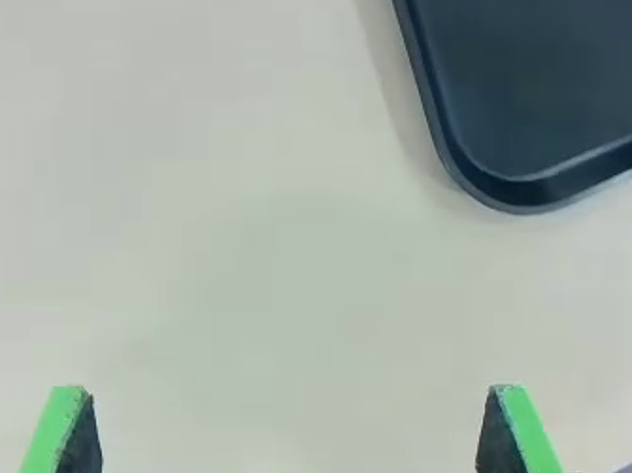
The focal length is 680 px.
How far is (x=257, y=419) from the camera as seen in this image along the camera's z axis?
1.145 feet

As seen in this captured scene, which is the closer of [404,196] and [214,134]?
[214,134]

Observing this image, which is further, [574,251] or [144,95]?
[574,251]

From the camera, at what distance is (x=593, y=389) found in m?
0.399

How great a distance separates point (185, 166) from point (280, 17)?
77 mm

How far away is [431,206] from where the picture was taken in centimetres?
33.0

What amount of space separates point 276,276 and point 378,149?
77 millimetres

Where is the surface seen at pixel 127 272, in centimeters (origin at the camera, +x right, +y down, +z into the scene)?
(-8.7, 1.6, 30.6)

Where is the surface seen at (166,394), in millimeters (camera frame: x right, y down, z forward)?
(-75, 80, 333)

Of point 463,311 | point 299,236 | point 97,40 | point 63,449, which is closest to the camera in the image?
point 63,449

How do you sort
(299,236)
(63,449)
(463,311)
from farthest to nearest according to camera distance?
(463,311)
(299,236)
(63,449)

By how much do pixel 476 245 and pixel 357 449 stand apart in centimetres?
13.2

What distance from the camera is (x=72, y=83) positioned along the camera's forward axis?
0.273 meters

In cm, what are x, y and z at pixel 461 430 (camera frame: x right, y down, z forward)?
(8.6, 11.4, 38.4)

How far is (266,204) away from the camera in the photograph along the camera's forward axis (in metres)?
0.311

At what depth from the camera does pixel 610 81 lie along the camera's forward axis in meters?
0.326

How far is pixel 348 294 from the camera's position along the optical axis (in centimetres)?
33.6

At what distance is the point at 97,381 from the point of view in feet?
1.055

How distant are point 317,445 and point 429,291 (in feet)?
0.347

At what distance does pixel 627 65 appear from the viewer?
32.5 cm

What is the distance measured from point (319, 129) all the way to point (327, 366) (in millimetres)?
124

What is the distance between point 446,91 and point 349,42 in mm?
51

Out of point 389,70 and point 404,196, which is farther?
point 404,196
